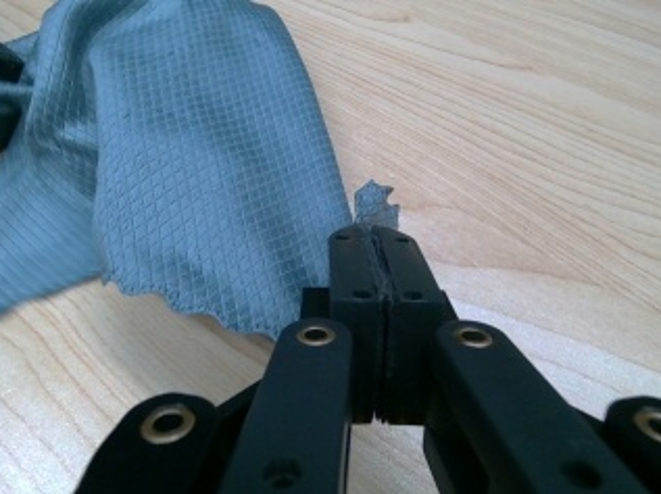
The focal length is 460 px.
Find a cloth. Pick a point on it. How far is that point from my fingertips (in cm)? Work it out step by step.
Where the fingertips would meet: pixel (366, 276), depth ≈ 11.2 cm
Cloth: pixel (163, 190), depth ≈ 12.7 cm
Ahead = object depth - fingertip depth = 12.7 - 11.2 = 1.5 cm
Right of the fingertips ≈ -5.6 cm
Down from the fingertips ≈ -2.3 cm
Total distance = √(ahead² + right² + down²) = √(1.5² + (-5.6)² + (-2.3)²) = 6.2 cm
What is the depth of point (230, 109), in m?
0.157
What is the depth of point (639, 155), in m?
0.182
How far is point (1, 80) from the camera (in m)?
0.176
